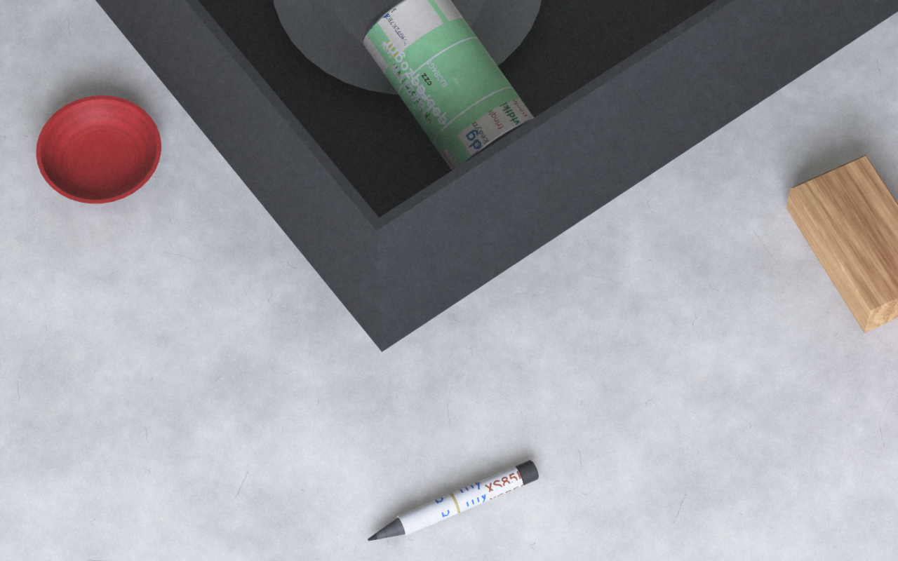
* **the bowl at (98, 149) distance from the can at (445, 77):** 25 centimeters
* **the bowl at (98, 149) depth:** 206 centimeters
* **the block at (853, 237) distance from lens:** 199 centimeters
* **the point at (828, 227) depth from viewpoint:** 200 centimeters
